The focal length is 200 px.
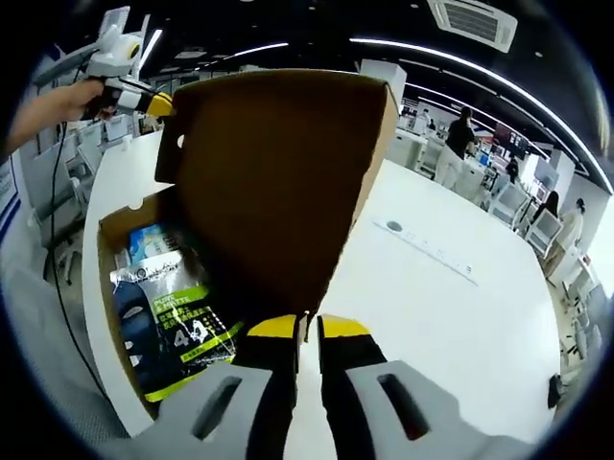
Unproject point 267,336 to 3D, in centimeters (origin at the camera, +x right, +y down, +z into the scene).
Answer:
(-1.9, 5.2, 8.4)

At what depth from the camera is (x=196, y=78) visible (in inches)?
168.85

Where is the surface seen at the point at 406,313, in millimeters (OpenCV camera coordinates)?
(145, 129, 253)

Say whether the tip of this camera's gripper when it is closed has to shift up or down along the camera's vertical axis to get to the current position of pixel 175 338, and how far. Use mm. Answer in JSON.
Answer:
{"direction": "down", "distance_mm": 40}

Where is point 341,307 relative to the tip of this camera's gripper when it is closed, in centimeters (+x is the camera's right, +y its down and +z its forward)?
(3.3, 5.4, 12.9)

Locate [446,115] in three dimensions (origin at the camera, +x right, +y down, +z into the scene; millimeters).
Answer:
(4102, -3300, 4273)

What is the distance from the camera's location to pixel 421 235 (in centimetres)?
42.5

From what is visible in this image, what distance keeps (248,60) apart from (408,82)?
4.99 m

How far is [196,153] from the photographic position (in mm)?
225

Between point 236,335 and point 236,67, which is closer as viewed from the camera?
point 236,335

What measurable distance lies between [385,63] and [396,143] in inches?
129.03

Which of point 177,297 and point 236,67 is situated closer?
point 177,297

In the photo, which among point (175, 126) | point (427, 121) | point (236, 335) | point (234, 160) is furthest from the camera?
point (427, 121)

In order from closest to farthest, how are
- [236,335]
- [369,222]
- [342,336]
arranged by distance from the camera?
[342,336] < [236,335] < [369,222]

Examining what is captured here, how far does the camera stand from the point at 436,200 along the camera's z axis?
62.0 centimetres

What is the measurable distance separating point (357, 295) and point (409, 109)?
6.70 m

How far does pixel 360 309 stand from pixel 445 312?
0.514 feet

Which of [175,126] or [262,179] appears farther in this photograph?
[175,126]

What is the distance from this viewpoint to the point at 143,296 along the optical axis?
0.14 m

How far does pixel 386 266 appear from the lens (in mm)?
329

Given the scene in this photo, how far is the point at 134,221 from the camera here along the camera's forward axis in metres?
0.24

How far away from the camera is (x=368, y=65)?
3990 millimetres

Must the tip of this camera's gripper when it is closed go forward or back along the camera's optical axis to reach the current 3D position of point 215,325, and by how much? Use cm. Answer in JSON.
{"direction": "forward", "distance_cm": 2.4}

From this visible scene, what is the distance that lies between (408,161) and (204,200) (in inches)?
123.33

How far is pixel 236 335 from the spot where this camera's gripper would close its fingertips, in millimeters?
86

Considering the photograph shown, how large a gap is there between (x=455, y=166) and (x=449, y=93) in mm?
4345

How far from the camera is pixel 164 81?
12.123 feet
